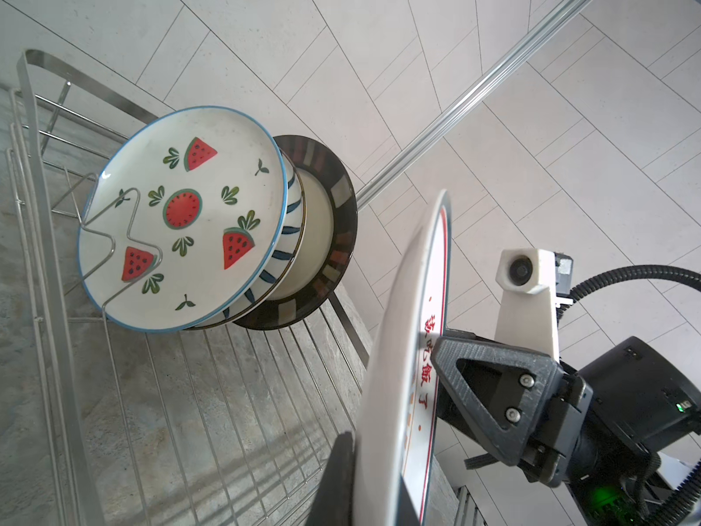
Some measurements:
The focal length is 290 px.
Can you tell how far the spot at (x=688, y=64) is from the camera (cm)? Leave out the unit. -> 62.1
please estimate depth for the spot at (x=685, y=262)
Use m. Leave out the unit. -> 0.571
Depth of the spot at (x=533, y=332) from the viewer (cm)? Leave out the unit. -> 20.3
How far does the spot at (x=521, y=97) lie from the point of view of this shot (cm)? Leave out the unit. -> 75.2
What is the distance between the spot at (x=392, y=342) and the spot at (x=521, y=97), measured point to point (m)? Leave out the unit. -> 0.888
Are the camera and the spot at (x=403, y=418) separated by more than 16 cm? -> nope
